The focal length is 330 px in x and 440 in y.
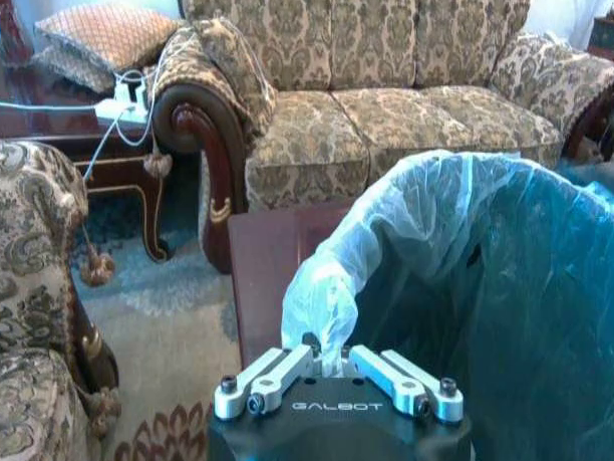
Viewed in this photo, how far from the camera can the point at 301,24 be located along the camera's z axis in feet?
5.443

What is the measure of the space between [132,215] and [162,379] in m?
0.758

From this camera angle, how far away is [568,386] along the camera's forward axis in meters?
0.255

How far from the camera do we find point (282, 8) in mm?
1616

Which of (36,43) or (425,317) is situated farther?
(36,43)

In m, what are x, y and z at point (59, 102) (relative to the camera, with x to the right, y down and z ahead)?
(-0.985, -0.381, 1.297)

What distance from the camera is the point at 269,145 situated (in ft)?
4.291

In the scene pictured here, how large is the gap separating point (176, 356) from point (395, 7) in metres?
1.686

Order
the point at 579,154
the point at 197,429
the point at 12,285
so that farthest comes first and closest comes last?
1. the point at 579,154
2. the point at 197,429
3. the point at 12,285

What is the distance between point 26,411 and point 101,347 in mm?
365

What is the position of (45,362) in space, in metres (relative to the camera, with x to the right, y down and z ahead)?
(-0.533, 0.202, 0.664)

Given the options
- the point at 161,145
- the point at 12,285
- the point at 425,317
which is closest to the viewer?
the point at 425,317

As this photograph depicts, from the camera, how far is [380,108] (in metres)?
1.597

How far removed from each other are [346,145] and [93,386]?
41.89 inches

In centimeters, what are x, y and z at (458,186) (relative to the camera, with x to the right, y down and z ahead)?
(11.4, -2.5, 24.1)

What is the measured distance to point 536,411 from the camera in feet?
0.912

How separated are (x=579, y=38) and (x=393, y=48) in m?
1.831

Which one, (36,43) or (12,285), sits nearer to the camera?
(12,285)

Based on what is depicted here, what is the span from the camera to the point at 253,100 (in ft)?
4.400

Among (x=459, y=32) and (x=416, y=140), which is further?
(x=459, y=32)

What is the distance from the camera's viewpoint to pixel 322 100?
1655 millimetres

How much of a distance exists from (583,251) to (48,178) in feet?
2.992

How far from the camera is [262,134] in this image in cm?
134.6
